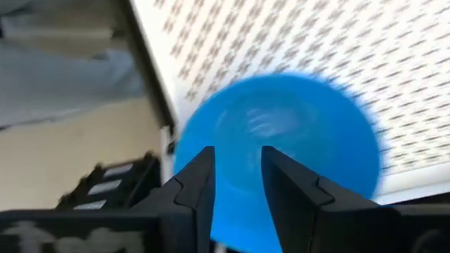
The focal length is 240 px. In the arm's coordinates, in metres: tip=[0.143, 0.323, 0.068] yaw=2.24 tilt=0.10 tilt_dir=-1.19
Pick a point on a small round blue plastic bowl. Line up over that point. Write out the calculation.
Small round blue plastic bowl: at (282, 111)
Spot straight below the gripper: (245, 116)
Offset right in the picture ≈ 0.025 m
Offset up in the picture ≈ 0.003 m
Picture right, in the arm's axes = (cos(yaw), sin(yaw)) = (cos(2.24), sin(2.24)) = (-0.620, 0.784)
Picture up, in the arm's axes = (-sin(yaw), cos(yaw)) = (-0.784, -0.620)
Move = offset right * picture right + offset up * picture up = 0.025 * (-0.620, 0.784) + 0.003 * (-0.784, -0.620) = (-0.018, 0.018) m
Target = tip + move = (0.143, 0.323) + (-0.018, 0.018) = (0.125, 0.341) m
Distance to move = sqrt((-0.018)^2 + 0.018^2) = 0.025 m
Lined up before the move (within 0.02 m)? 0.025 >= 0.02, so no
